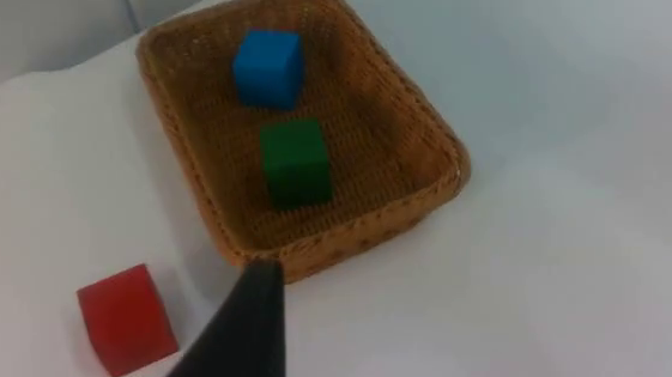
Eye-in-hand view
If someone assumed the basket at [398, 159] was exactly as large as the blue cube at [267, 66], would they underestimate or overestimate the size of the basket at [398, 159]?
=> underestimate
If a crop box centered on the red cube at [123, 311] were slid until it was centered on the green cube at [294, 153], would it slide right or left?
=> right
With a close-up lens at one fixed working distance, which of the basket at [398, 159] or the blue cube at [267, 66] would take more scanning to image completely?
=> the basket
From the camera's view, which way should the red cube at [123, 311] not be slid if it is meant to get closer to the blue cube at [267, 66] sideways: left or right?
=> left
